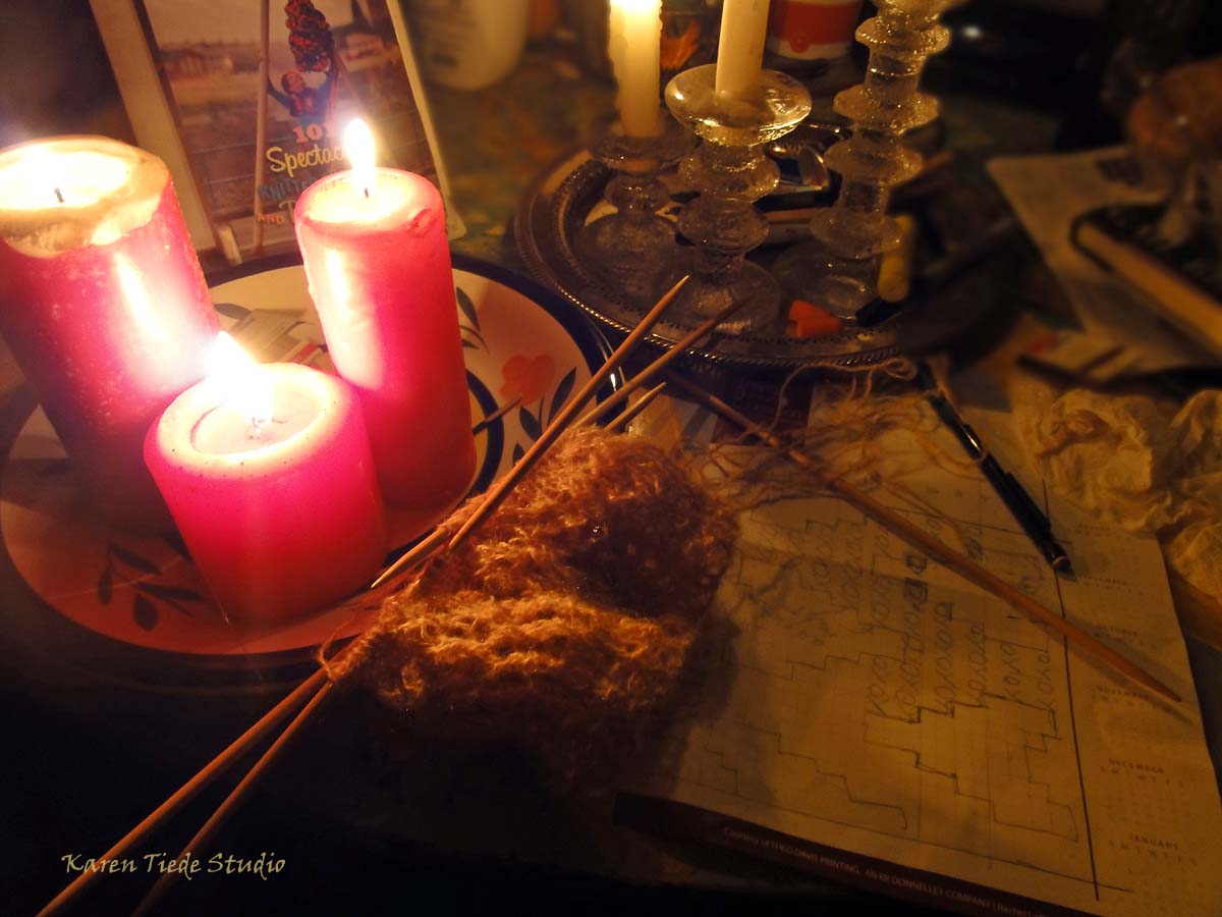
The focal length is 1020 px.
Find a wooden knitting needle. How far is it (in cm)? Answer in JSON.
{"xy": [934, 544], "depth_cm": 44.6}
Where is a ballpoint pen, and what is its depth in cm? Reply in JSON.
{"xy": [997, 477], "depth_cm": 48.1}
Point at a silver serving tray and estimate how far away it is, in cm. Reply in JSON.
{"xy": [753, 348], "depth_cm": 52.4}
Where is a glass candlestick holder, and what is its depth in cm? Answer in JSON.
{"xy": [729, 194], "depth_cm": 51.8}
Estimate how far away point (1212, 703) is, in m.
0.411
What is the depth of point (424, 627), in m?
0.353
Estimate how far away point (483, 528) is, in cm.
38.7
